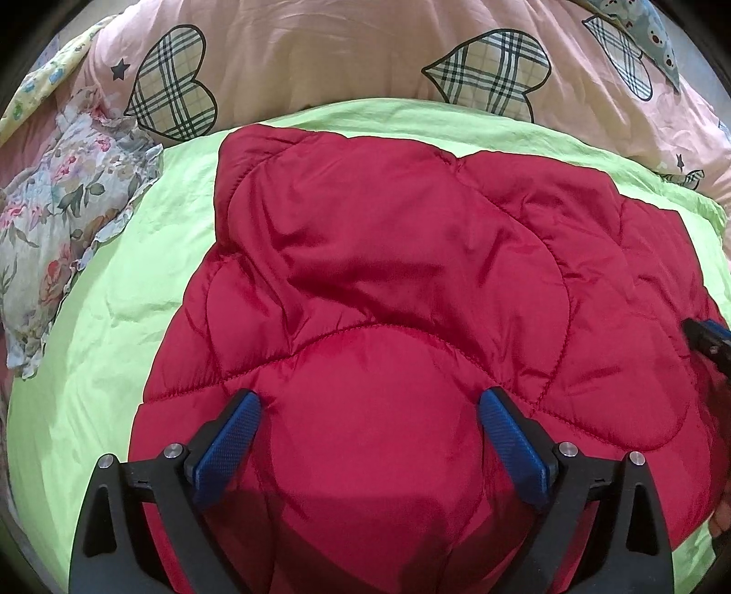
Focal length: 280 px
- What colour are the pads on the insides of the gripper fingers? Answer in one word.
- Blue
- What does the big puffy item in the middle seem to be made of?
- Padded, quilted fabric
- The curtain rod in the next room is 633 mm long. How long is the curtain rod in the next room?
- The curtain rod in the next room is 633 mm long.
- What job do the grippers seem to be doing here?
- Handling or folding a garment
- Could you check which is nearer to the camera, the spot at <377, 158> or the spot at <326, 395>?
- The spot at <326, 395>.
